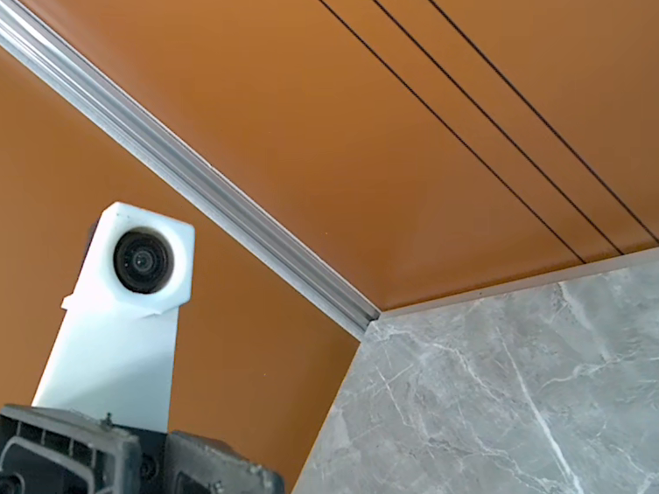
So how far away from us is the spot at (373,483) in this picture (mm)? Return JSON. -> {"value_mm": 662}
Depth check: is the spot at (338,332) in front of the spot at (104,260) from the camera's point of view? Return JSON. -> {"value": false}
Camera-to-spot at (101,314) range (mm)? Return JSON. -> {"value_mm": 190}
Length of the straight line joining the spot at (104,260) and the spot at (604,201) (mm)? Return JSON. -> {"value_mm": 529}
